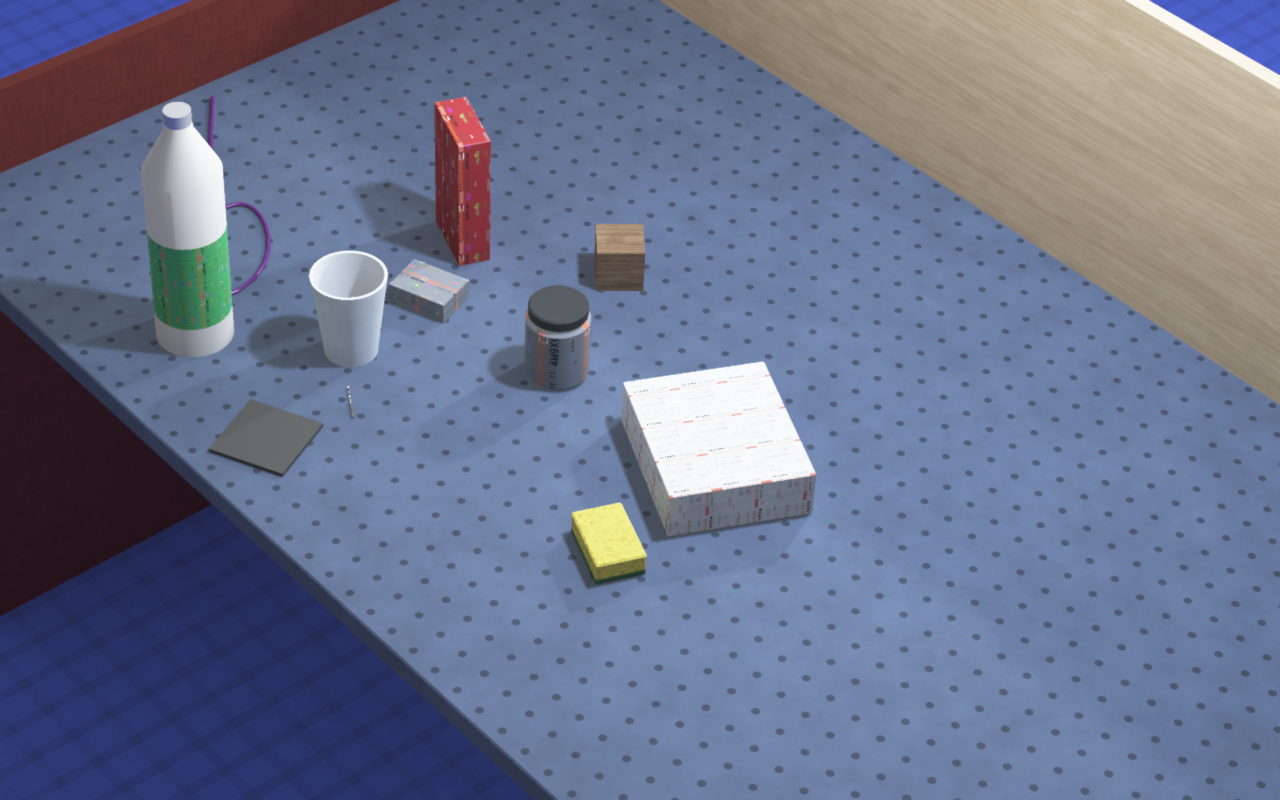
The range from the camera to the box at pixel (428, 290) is 11 feet.
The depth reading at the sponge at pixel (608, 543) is 10 feet.
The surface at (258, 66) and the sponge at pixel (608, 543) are 3 feet apart.
